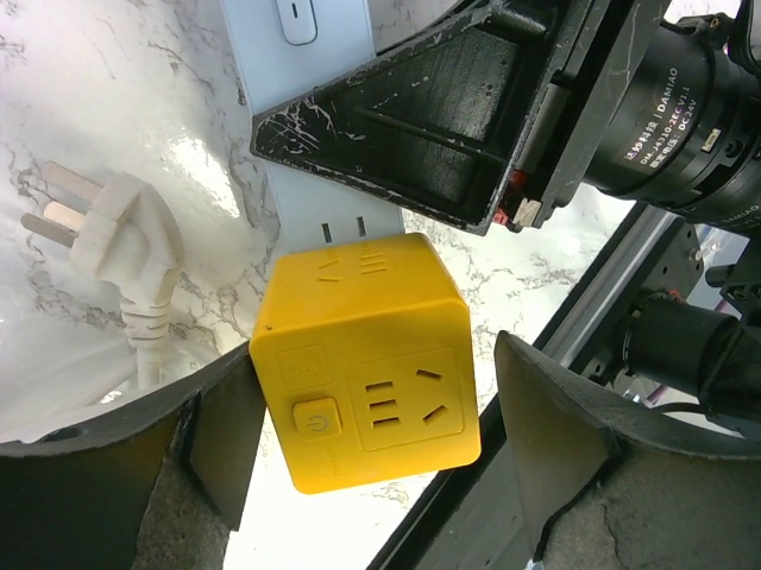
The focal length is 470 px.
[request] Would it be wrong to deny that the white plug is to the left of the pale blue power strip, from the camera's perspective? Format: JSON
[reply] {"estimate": "yes"}
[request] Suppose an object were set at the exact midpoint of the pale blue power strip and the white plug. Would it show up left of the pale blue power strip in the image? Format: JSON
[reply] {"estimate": "yes"}
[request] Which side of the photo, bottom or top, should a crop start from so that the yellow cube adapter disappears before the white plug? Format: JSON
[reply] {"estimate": "bottom"}
